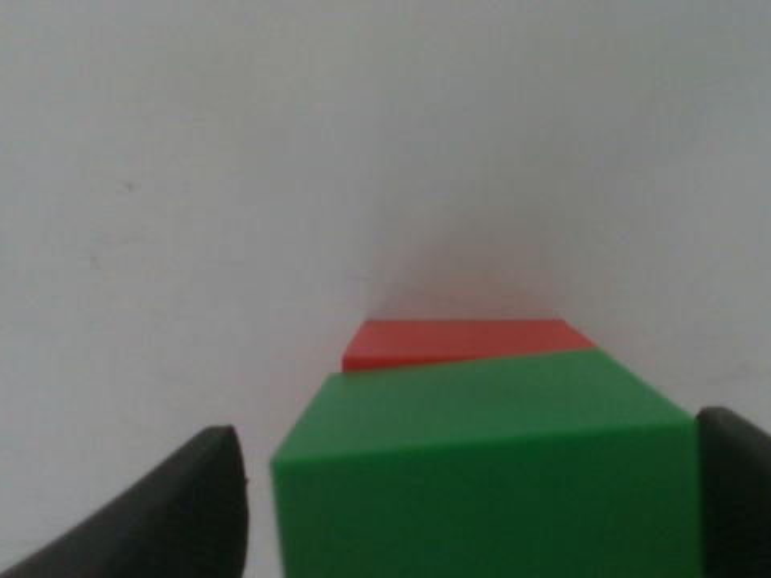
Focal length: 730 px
| the green cube at (501, 466) z distance from camera | 3.2in |
| planar end effector move to the green cube at (501, 466) | right: 0.1in, up: 1.0in |
